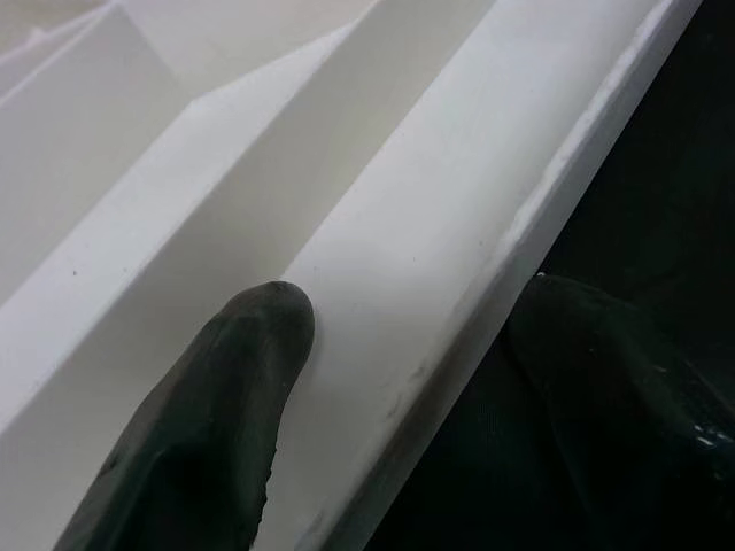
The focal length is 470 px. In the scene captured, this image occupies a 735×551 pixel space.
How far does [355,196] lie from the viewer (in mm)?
137

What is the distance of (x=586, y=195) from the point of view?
101mm

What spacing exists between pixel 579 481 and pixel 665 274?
0.042 meters

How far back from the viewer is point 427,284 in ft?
0.372

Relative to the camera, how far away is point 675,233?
0.094 metres

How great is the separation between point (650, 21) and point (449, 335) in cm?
7.8

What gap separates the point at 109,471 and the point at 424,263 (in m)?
0.079

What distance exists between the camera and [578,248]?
95 mm

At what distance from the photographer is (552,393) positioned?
8.2 centimetres

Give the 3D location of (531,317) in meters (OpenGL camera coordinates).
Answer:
(0.029, -0.008, -0.085)

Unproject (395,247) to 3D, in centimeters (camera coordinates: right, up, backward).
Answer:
(0.7, 0.7, -12.4)

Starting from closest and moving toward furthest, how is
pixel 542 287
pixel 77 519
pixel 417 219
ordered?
pixel 77 519, pixel 542 287, pixel 417 219

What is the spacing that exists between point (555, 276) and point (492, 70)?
0.075 m

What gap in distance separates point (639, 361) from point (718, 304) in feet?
0.082

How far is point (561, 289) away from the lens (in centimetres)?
8.3

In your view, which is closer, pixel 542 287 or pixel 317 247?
pixel 542 287

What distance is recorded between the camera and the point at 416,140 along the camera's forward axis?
0.446ft

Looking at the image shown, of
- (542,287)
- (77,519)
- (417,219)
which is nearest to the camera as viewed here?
(77,519)

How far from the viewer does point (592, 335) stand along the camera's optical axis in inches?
2.80

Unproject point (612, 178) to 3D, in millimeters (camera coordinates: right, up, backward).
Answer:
(53, 21, -103)

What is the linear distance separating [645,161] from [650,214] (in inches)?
0.54

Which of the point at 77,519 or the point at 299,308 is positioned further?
the point at 299,308

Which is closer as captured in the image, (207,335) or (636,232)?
(207,335)
